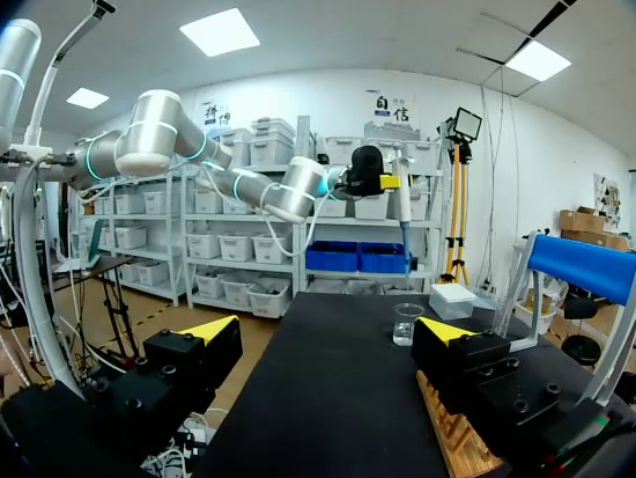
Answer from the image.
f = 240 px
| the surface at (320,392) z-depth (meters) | 0.35 |
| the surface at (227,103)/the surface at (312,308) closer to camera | surface at (312,308) |
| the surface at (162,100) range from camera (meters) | 0.38 |
